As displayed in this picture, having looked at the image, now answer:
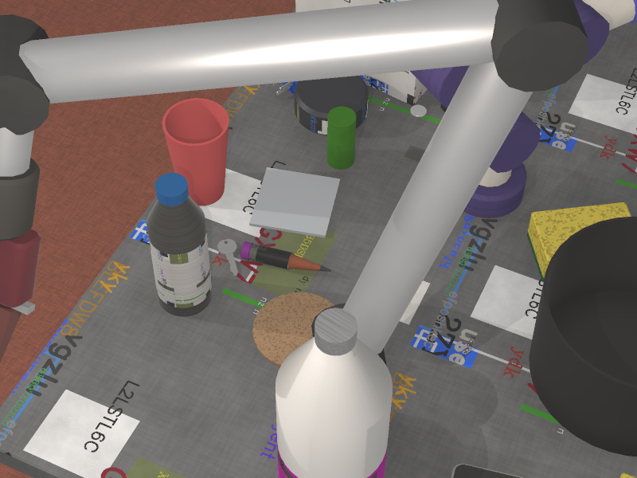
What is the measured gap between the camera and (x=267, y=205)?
133.5cm

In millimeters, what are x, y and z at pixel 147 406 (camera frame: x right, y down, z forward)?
(-164, 161, 1179)

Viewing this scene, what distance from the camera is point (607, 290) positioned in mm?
1265

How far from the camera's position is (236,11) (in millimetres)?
2774

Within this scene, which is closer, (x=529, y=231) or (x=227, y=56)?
(x=227, y=56)

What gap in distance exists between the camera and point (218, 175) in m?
1.31

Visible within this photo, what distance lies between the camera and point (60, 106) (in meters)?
2.58

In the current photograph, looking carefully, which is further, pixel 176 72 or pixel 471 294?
pixel 471 294

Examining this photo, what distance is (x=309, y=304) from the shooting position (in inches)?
49.29

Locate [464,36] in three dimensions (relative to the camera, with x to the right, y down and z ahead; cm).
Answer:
(9.2, -12.8, 77.5)

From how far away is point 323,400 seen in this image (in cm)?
88.3

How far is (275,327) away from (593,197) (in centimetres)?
38.9

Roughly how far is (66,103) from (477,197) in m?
1.47

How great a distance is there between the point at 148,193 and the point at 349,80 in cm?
108.1

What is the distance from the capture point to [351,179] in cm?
136.6

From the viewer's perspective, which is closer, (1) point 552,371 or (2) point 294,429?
(2) point 294,429

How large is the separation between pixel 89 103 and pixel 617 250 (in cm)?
160.1
